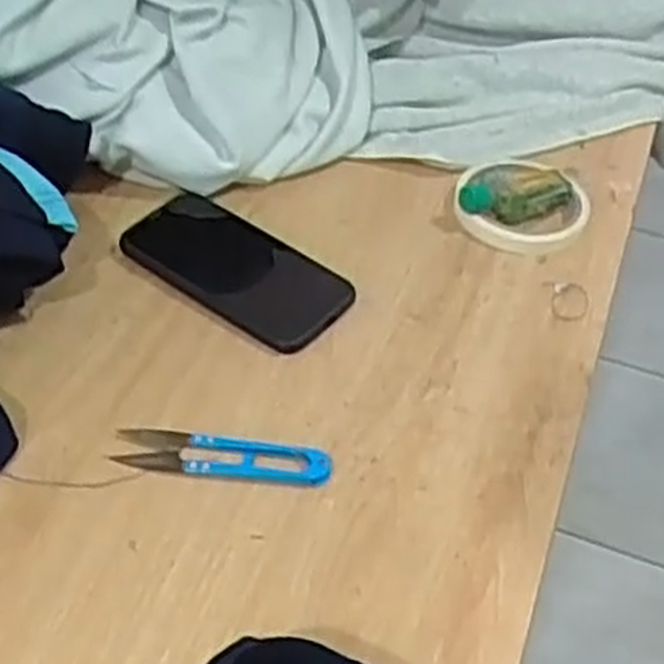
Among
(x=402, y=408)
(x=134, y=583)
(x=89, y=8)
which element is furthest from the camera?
(x=89, y=8)

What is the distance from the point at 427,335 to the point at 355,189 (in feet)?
0.515

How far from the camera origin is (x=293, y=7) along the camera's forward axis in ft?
2.569

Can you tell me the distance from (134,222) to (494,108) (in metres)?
0.314

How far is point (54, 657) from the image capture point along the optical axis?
0.468 meters

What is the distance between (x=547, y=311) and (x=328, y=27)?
29.1 centimetres

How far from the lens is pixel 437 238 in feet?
2.400

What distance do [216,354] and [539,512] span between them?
0.706ft

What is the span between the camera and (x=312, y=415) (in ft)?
1.955

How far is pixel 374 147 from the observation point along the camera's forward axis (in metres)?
0.792

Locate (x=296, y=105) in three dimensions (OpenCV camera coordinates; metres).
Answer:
(-0.027, -0.167, 0.758)

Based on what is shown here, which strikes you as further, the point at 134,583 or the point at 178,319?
the point at 178,319

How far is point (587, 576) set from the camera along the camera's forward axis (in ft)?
4.903

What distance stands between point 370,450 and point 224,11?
0.342m

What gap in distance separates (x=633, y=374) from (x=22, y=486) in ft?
4.586

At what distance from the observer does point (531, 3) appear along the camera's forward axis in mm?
893

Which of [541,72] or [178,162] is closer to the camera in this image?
[178,162]

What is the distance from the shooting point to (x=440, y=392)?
619mm

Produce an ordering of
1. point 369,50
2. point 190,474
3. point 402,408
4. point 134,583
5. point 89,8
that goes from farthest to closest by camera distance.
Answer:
1. point 369,50
2. point 89,8
3. point 402,408
4. point 190,474
5. point 134,583

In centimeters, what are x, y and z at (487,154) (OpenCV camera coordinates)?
(12.4, -14.1, 82.3)

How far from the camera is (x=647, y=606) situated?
1474 millimetres

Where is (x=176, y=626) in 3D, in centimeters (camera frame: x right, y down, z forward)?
(-7.7, 14.6, 48.6)

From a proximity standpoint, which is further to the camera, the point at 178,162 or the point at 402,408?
the point at 178,162
